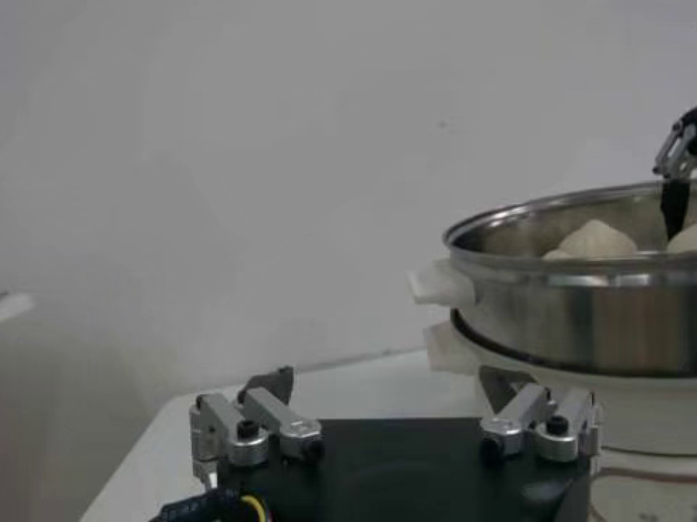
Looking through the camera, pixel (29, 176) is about 0.674 m away.
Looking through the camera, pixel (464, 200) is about 0.675 m away.
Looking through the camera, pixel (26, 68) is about 0.644 m away.
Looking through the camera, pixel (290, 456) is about 0.158 m away.
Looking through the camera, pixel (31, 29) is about 0.633 m away.
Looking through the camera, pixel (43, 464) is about 0.771 m away.
